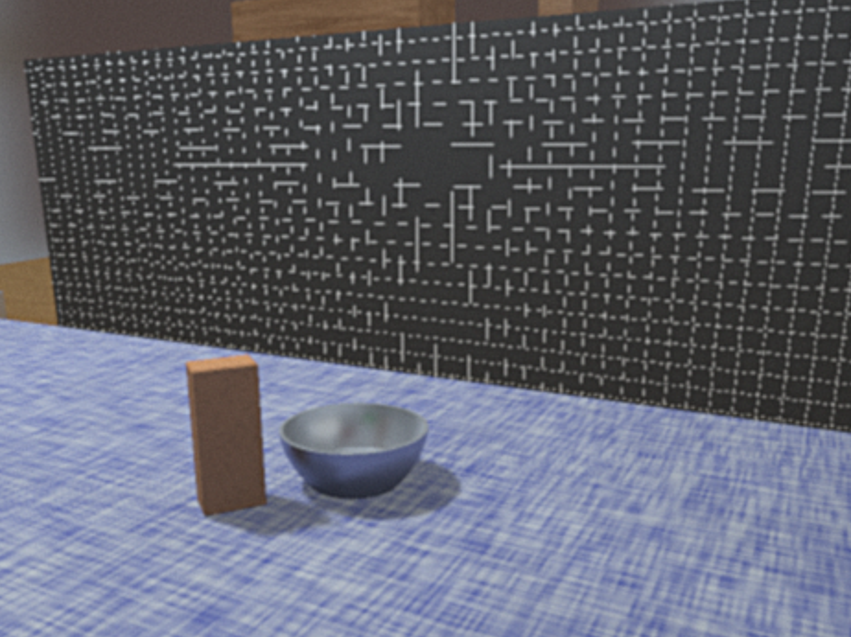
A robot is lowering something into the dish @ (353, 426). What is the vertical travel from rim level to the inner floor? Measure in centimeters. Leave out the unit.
2
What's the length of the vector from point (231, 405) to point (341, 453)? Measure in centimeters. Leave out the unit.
5
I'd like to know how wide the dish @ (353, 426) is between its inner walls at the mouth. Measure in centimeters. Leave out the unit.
6
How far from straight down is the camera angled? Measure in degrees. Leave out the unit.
78
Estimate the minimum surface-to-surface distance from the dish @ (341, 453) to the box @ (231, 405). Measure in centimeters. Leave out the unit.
1
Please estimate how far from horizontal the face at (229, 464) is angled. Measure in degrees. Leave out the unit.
90
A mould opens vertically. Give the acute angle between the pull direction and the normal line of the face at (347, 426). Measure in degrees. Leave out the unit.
67
